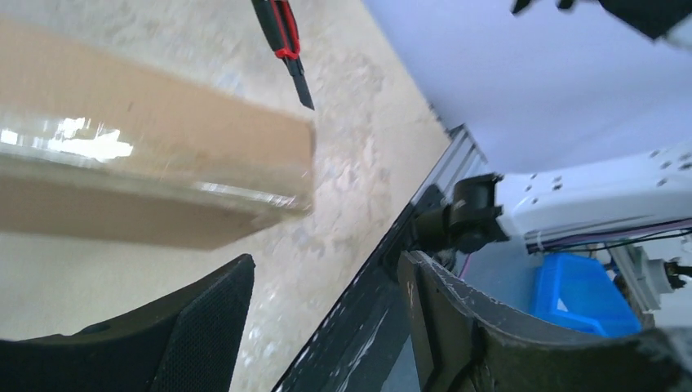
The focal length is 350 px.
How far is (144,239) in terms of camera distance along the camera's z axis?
0.952 feet

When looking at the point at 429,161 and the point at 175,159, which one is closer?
the point at 175,159

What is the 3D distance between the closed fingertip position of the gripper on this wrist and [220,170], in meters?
0.078

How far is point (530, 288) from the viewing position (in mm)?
719

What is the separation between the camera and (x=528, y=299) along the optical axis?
70.4 cm

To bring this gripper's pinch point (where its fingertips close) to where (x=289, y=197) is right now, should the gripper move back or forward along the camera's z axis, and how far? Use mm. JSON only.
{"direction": "forward", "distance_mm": 55}

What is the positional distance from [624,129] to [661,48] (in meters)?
0.128

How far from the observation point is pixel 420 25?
65.3 cm

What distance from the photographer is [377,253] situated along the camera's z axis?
48.6 centimetres

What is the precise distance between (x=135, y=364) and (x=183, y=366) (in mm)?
21

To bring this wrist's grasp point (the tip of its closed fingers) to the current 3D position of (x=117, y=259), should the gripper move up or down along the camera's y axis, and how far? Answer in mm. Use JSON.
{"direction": "down", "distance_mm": 27}

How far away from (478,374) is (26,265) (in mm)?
326

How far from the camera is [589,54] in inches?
21.43

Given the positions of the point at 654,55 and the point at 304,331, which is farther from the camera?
the point at 654,55

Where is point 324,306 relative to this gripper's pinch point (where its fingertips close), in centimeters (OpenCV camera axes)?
(-2.4, 10.2, 26.4)

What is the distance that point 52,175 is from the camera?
146mm

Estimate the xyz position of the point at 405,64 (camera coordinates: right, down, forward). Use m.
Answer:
(0.107, -0.269, 0.696)

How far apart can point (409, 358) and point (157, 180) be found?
40.9 cm

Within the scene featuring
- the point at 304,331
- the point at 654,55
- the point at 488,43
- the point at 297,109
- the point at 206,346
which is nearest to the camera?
the point at 206,346

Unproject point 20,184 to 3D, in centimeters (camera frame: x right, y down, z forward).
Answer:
(-14.7, -0.7, 15.4)

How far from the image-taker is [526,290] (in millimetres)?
711

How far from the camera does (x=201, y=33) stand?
15.89 inches

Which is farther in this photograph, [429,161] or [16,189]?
[429,161]

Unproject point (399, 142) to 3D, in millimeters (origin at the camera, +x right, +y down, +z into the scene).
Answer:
(80, -95, 587)

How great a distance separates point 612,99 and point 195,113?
644mm

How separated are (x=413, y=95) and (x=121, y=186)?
57.2cm

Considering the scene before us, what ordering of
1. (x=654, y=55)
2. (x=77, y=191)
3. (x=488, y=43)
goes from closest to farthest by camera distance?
(x=77, y=191)
(x=654, y=55)
(x=488, y=43)
